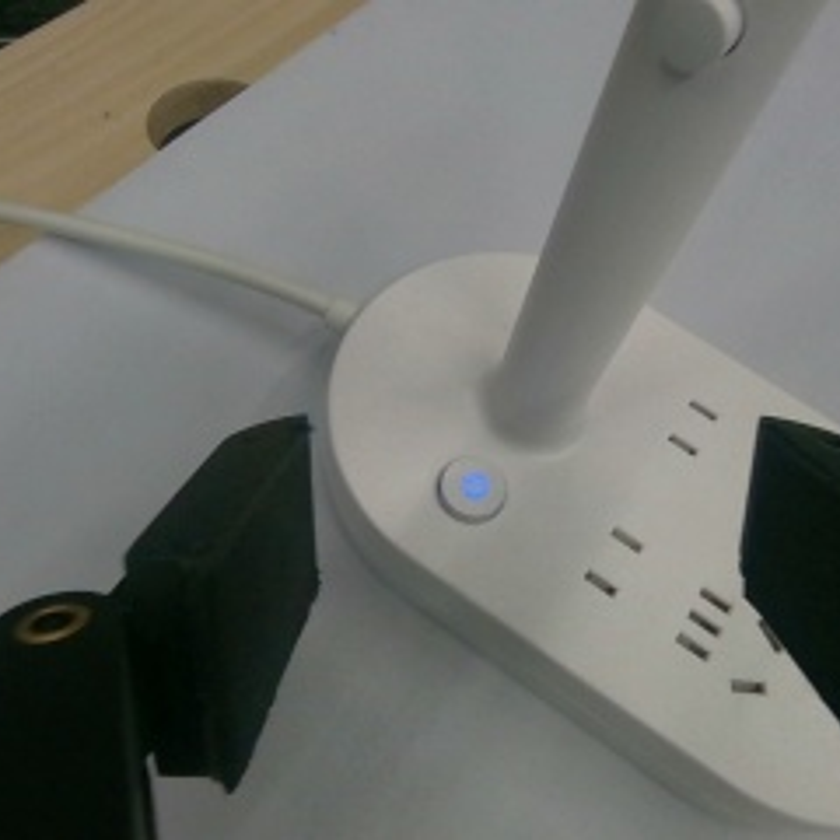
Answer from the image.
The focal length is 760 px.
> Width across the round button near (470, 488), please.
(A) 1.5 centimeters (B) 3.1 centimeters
(A) 1.5 centimeters
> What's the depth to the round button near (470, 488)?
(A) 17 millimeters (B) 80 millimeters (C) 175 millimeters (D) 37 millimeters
(C) 175 millimeters
